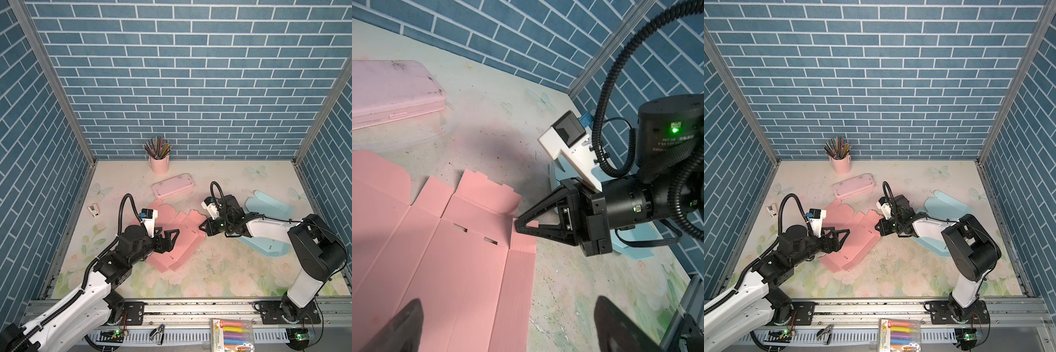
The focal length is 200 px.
How far are you from the sheet at x=355, y=228? Measure from the fingertips. (in centimeters)
20.0 centimetres

